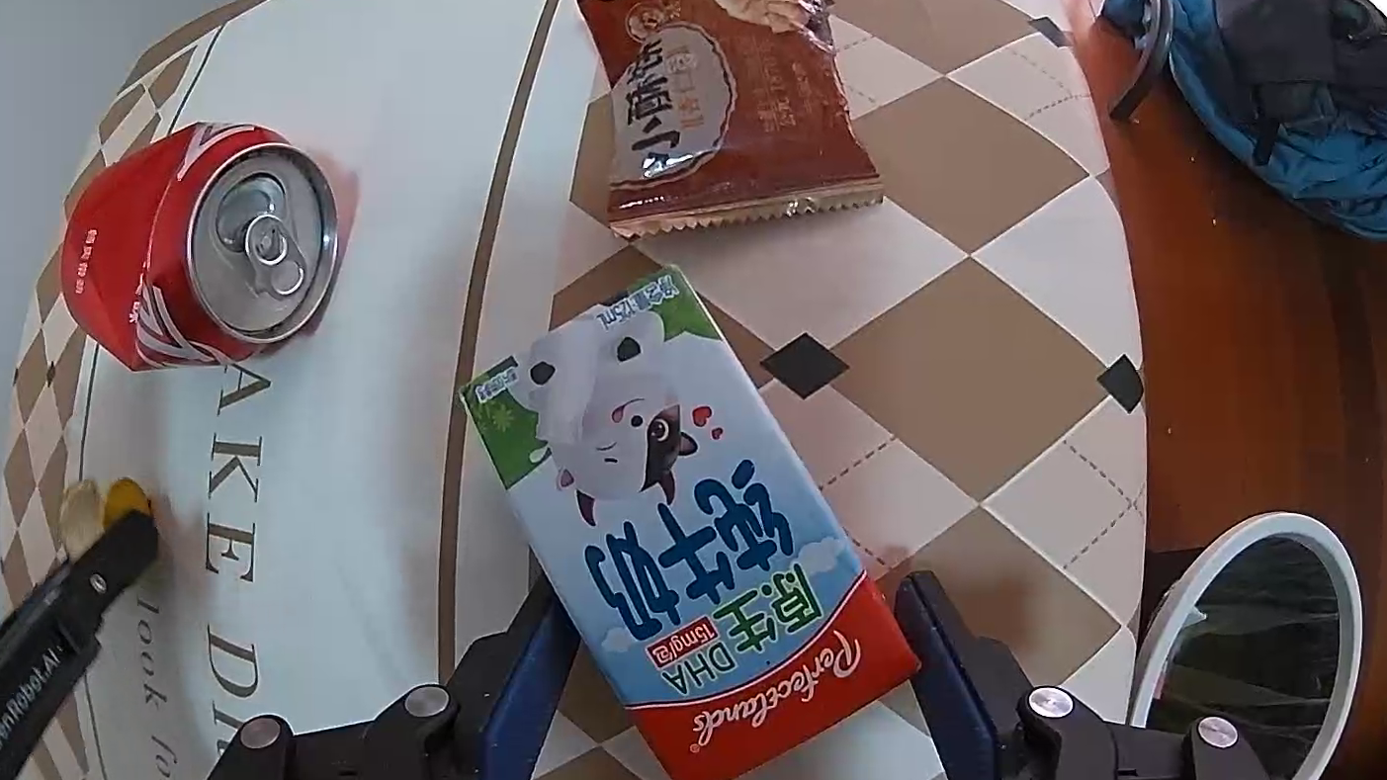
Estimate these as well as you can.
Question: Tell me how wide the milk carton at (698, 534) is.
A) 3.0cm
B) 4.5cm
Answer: B

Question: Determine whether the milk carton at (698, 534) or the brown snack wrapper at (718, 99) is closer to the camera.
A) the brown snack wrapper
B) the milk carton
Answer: B

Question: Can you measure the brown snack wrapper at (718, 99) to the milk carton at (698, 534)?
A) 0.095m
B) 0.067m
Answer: A

